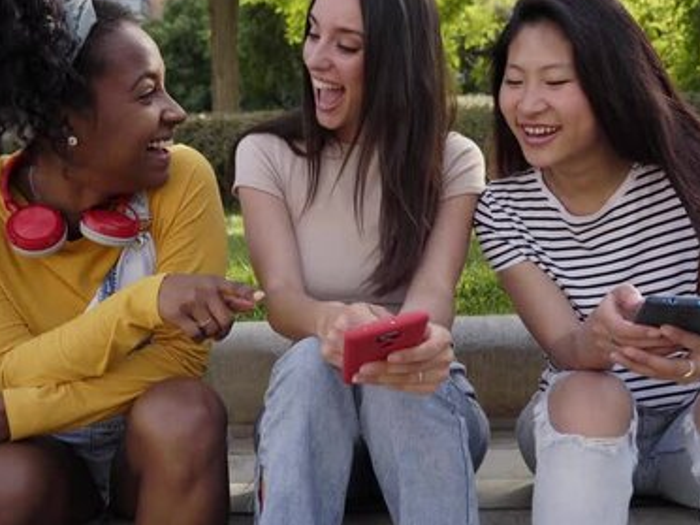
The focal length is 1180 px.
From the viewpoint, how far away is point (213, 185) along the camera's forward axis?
120 inches

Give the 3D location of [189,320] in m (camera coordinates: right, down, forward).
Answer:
(-0.35, 0.13, 2.56)

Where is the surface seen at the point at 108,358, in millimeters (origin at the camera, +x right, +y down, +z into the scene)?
(-540, 214, 2657)

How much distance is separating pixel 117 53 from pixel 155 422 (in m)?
0.90

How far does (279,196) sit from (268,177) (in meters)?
0.06

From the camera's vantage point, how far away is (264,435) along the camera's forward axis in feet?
8.61

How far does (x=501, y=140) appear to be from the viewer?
3124 mm

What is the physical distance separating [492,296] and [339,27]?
2337 millimetres

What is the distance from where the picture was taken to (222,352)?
13.1ft

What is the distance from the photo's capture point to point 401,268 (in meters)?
2.97

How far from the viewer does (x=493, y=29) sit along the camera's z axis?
17997 mm

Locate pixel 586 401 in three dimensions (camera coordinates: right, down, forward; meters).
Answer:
(0.51, 0.30, 2.56)

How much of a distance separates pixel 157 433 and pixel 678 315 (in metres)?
1.14

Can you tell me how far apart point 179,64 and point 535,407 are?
120 feet

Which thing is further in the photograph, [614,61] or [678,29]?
[678,29]

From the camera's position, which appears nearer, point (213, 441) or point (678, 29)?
point (213, 441)

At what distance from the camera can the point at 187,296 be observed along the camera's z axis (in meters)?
2.55

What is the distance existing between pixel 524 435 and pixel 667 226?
2.08ft

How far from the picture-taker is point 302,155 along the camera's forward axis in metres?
3.16

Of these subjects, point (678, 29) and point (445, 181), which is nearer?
point (445, 181)

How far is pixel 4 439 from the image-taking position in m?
2.65
